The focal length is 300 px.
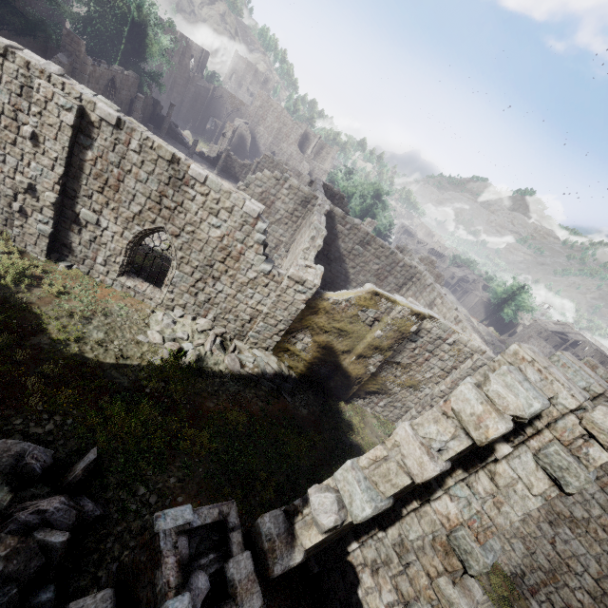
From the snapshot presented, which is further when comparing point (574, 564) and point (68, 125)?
point (574, 564)

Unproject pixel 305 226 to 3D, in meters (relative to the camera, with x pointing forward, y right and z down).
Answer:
(18.84, 0.09, -4.80)

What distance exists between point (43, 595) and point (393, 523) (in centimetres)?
678

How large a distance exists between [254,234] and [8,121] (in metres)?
8.86

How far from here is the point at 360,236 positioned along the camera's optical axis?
21.6 meters

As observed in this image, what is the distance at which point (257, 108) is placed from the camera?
202 ft

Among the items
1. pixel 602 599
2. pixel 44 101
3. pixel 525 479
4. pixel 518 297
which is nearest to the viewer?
pixel 525 479

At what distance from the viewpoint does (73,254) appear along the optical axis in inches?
494

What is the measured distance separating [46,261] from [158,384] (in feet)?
23.9

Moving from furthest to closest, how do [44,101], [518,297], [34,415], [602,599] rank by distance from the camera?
[518,297], [602,599], [44,101], [34,415]

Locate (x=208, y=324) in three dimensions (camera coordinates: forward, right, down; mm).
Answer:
(13555, -4257, 911)

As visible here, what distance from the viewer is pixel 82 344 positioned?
33.8 feet

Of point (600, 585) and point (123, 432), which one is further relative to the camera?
point (600, 585)

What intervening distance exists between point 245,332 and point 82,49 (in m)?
23.8

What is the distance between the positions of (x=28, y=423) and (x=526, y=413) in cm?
1088

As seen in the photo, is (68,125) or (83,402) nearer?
(83,402)

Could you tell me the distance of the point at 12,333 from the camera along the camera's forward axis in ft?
30.5

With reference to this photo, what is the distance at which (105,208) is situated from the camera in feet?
38.0

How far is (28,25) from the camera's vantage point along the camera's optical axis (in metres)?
22.5

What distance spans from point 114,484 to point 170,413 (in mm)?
2561

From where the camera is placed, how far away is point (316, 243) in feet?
49.8

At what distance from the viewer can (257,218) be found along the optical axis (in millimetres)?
11578

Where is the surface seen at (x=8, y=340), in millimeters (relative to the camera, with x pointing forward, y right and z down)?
(8930, -8692, 1074)
